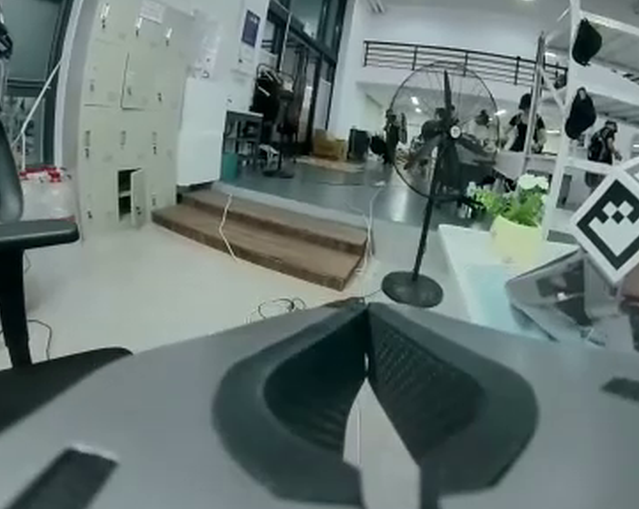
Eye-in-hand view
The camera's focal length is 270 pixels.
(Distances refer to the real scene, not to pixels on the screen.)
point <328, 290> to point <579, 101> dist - 1.8 m
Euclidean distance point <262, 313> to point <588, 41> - 2.2 m
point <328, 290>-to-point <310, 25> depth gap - 2.5 m
